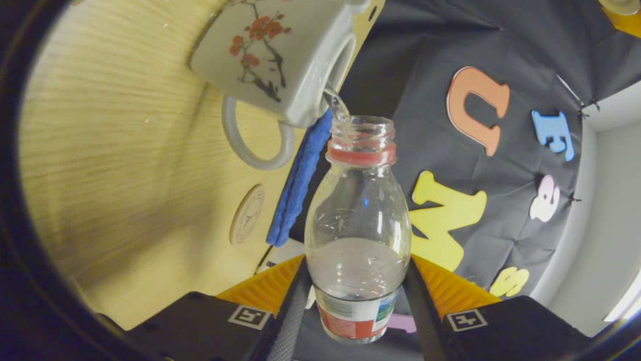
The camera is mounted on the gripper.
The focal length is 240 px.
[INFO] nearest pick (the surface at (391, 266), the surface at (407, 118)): the surface at (391, 266)
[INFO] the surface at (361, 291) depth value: 4 inches
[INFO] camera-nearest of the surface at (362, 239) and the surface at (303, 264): the surface at (362, 239)
